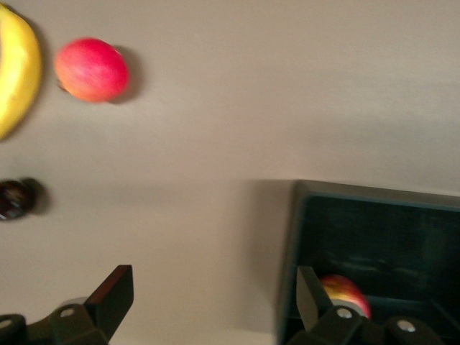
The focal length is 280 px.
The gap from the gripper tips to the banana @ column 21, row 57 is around 382 mm.
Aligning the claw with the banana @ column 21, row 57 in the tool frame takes 257 mm left and 195 mm up.
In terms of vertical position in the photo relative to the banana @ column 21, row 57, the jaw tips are further down.
